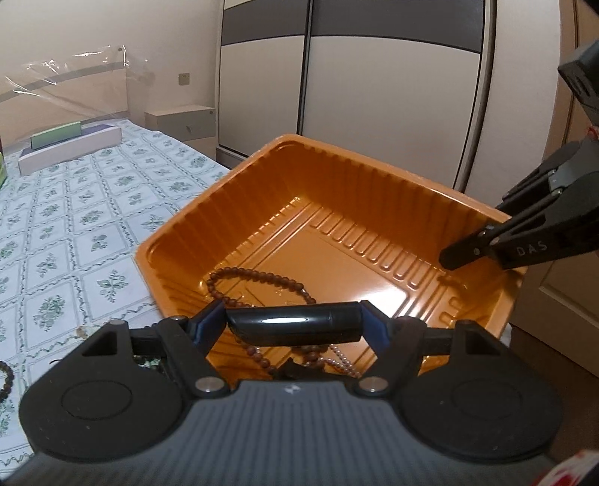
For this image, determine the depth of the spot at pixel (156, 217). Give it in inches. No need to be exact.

~15 inches

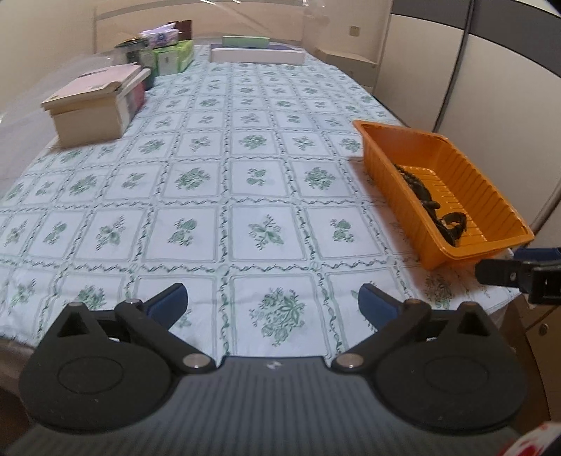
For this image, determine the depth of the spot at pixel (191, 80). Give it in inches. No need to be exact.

~25 inches

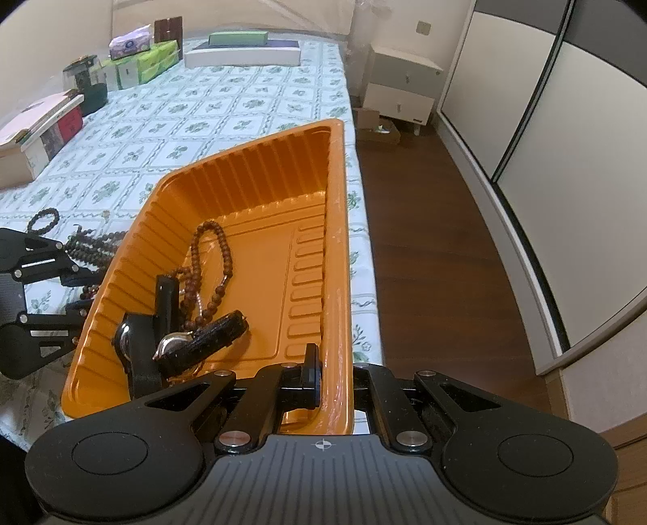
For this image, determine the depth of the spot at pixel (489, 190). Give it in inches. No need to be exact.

~47 inches

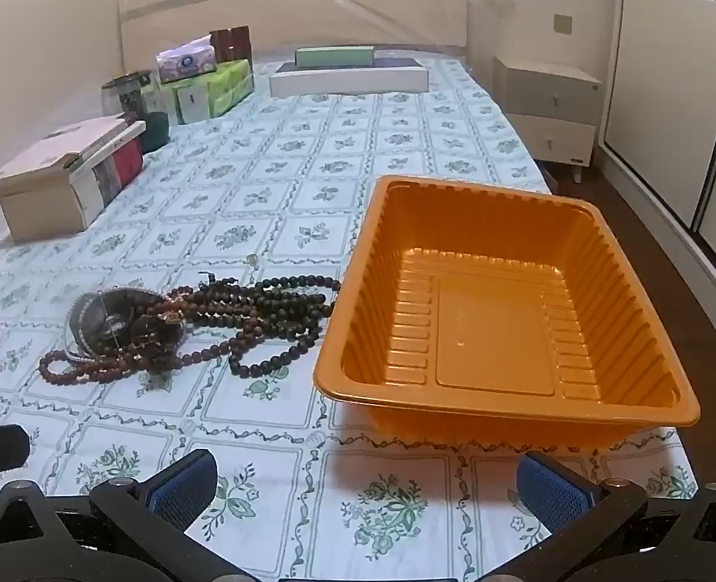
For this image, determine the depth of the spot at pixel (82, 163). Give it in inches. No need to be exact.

~21 inches

